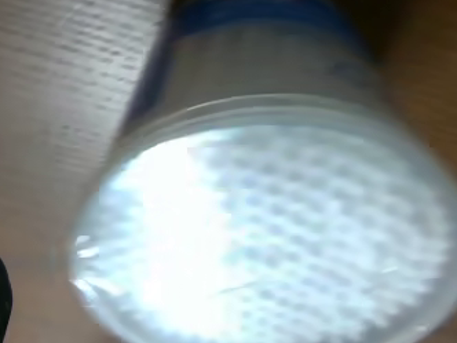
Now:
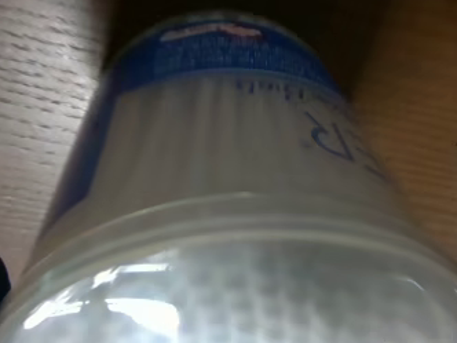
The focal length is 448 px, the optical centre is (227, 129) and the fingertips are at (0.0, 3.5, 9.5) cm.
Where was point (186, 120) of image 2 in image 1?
[233, 52]
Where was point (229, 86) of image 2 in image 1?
[270, 33]
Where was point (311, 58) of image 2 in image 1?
[338, 16]
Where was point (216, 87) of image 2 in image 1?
[259, 34]
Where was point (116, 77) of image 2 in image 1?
[176, 26]
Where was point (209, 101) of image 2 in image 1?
[252, 44]
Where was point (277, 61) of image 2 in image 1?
[309, 15]
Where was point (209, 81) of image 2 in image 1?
[252, 27]
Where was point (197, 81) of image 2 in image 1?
[242, 27]
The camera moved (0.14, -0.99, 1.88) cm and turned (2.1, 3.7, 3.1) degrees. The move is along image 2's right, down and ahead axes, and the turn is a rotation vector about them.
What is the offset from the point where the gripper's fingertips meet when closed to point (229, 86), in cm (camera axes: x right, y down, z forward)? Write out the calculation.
Same point in image 1: (270, 33)
Lens distortion: small
With the camera's turn undone = (270, 33) rotated by (-2.1, -3.7, -3.1) degrees = (236, 49)
Shift in y = 49 − 86 = -37 px
Pixels from centre = 49 − 129 = -80 px
Depth = (focal length × move down − pixels from centre × move ahead) ÷ shift = (448 × (-0.99) − (-80) × 1.88) ÷ (-37) = (-443.52 − (-150.4)) ÷ (-37) = -293.12 ÷ (-37) = 7.9 cm
Right of the camera = (x − centre x) × depth ÷ focal length = (229 − 227) × 7.9 ÷ 448 = 0.0 cm
Down from the camera = (y − centre y) × depth ÷ focal length = (86 − 129) × 7.9 ÷ 448 = -0.8 cm
Offset = (right, down, depth) − fingertips = (0.0, -0.8, 7.9) − (0.0, 3.5, 9.5) = (0.0, -4.3, -1.6) cm
Is that point where the fingertips would close? no
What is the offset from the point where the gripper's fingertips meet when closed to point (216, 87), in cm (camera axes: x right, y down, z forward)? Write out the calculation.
Same point in image 1: (259, 34)
Lens distortion: small
With the camera's turn undone = (259, 34) rotated by (-2.1, -3.7, -3.1) degrees = (225, 50)
Shift in y = 50 − 87 = -37 px
Pixels from centre = 50 − 129 = -79 px
Depth = (focal length × move down − pixels from centre × move ahead) ÷ shift = (448 × (-0.99) − (-79) × 1.88) ÷ (-37) = (-443.52 − (-148.52)) ÷ (-37) = -295 ÷ (-37) = 8.0 cm
Right of the camera = (x − centre x) × depth ÷ focal length = (216 − 227) × 8.0 ÷ 448 = -0.2 cm
Down from the camera = (y − centre y) × depth ÷ focal length = (87 − 129) × 8.0 ÷ 448 = -0.8 cm
Offset = (right, down, depth) − fingertips = (-0.2, -0.8, 8.0) − (0.0, 3.5, 9.5) = (-0.2, -4.3, -1.5) cm
Is that point where the fingertips would close? no
